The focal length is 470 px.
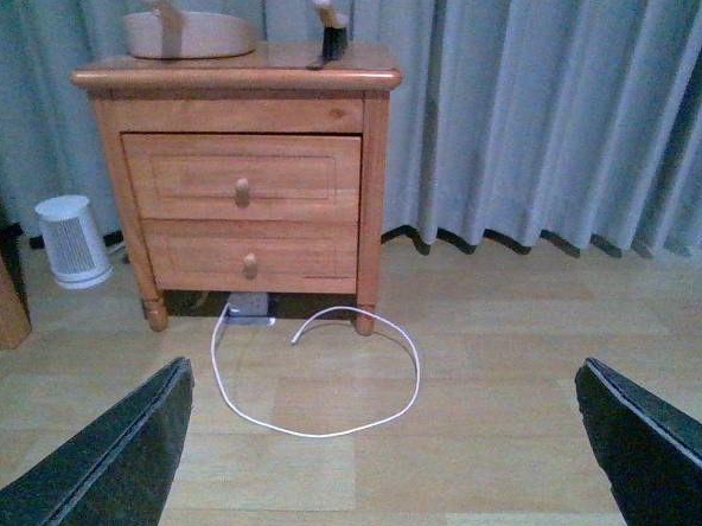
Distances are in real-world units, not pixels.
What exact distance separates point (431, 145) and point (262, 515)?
77.1cm

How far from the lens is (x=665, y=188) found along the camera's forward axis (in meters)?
1.037

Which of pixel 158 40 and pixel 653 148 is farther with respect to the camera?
pixel 653 148

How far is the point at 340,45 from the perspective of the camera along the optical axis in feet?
2.675

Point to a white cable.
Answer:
[317,435]

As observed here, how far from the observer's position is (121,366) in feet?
2.779

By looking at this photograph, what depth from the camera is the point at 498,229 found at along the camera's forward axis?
111.8 centimetres

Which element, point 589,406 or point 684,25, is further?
point 684,25

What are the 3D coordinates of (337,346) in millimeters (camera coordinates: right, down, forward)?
(-27, 163, 918)

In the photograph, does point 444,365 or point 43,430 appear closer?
point 43,430

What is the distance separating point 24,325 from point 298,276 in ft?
1.801

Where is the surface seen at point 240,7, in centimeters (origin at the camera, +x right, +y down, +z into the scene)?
(-20.6, -47.3, 86.9)

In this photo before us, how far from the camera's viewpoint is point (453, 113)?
39.30 inches

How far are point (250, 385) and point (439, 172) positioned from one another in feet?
1.995

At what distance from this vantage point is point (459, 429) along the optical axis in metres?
0.755

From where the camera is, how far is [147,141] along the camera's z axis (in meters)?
0.739

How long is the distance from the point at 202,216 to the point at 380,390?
1.406ft

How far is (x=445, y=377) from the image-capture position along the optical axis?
86.3cm
